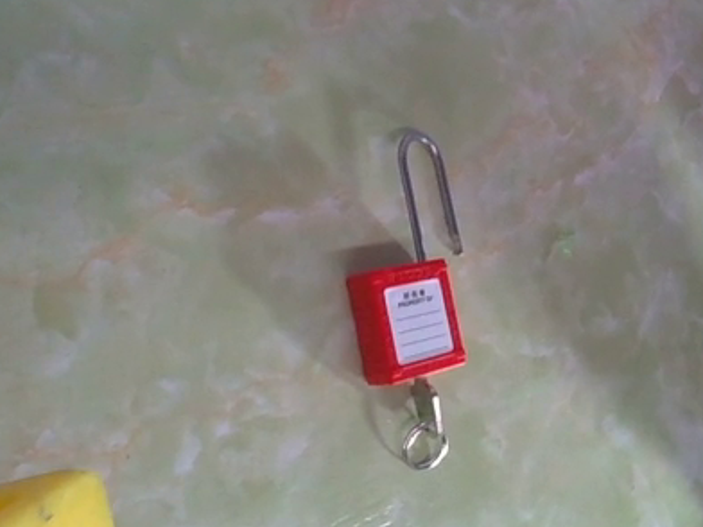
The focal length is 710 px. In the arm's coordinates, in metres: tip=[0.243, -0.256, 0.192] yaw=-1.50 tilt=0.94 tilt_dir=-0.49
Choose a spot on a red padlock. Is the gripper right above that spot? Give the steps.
Red padlock: at (404, 321)
Where the gripper would land: (139, 433)
Gap right in the image: about 0.090 m
Gap up in the image: about 0.044 m
Image right, in the arm's axes = (cos(yaw), sin(yaw)) = (cos(-1.50), sin(-1.50)) = (0.071, -0.997)
Image up, in the arm's axes = (-sin(yaw), cos(yaw)) = (0.997, 0.071)
Move = gap right * image right + gap up * image up = 0.090 * (0.071, -0.997) + 0.044 * (0.997, 0.071) = (0.050, -0.087) m
Goal = tip + move = (0.243, -0.256) + (0.050, -0.087) = (0.293, -0.343) m
Distance to move = sqrt(0.050^2 + (-0.087)^2) = 0.100 m
Lined up (within 0.02 m)? 0.100 >= 0.02, so no
